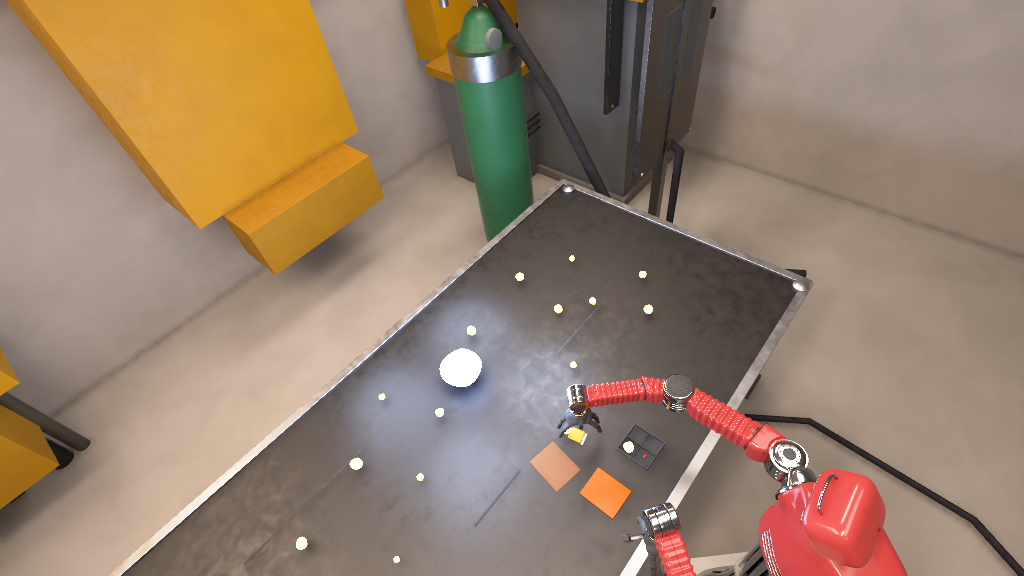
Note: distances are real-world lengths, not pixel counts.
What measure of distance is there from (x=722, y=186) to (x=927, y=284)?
151.2cm

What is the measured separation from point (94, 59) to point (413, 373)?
2029mm

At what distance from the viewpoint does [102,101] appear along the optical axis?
2370mm

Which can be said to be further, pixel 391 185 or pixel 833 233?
pixel 391 185

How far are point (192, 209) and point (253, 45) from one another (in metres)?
0.981

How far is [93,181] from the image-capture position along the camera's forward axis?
2935 millimetres

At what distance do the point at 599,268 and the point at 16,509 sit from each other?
3591 millimetres

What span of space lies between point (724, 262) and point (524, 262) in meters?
0.971

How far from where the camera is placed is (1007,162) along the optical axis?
3.048 metres

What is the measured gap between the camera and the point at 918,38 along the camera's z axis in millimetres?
2955

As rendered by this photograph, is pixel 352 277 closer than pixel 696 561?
No

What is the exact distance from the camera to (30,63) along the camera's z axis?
252.4 cm

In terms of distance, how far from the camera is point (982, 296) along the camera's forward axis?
3.153 metres

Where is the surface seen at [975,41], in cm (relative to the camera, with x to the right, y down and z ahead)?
(257.6, -137.0, 280.3)

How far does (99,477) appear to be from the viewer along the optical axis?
9.798 ft

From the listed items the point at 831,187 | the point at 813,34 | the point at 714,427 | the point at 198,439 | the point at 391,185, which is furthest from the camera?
the point at 391,185

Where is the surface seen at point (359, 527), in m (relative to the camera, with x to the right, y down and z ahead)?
(-0.545, 0.856, 1.803)

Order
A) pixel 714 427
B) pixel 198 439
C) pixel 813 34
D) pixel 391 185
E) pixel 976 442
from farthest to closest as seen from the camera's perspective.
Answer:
1. pixel 391 185
2. pixel 813 34
3. pixel 198 439
4. pixel 976 442
5. pixel 714 427

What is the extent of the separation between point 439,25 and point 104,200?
2.524 m

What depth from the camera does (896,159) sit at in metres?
3.432

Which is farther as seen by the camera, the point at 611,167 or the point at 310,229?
the point at 611,167

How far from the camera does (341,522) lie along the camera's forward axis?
182.1 centimetres

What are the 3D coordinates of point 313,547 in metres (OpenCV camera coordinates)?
(-0.699, 0.913, 1.775)
